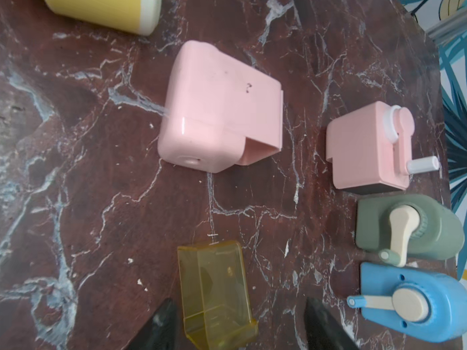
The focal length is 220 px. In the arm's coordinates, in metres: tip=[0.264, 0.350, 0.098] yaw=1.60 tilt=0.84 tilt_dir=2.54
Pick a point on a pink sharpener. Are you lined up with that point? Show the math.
Pink sharpener: pixel (219, 113)
Where the gripper would land if it went straight down: (203, 288)
Error right in the picture ≈ 0.002 m
Error up in the picture ≈ 0.095 m
Picture right, in the arm's axes = (cos(yaw), sin(yaw)) = (cos(1.60), sin(1.60)) = (-0.029, 1.000)
Picture up, in the arm's axes = (-sin(yaw), cos(yaw)) = (-1.000, -0.029)
Move = error right * picture right + error up * picture up = 0.002 * (-0.029, 1.000) + 0.095 * (-1.000, -0.029) = (-0.095, -0.001) m
Target = tip + move = (0.264, 0.350) + (-0.095, -0.001) = (0.169, 0.349) m
Distance to move = sqrt((-0.095)^2 + (-0.001)^2) = 0.095 m
Lined up (within 0.02 m)? 0.095 >= 0.02, so no
